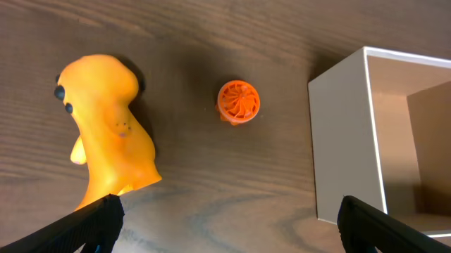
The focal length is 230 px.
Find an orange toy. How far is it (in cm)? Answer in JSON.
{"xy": [238, 98], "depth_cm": 26.9}
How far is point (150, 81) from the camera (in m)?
0.274
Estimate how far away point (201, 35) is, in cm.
30.4
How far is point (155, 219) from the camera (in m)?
0.245
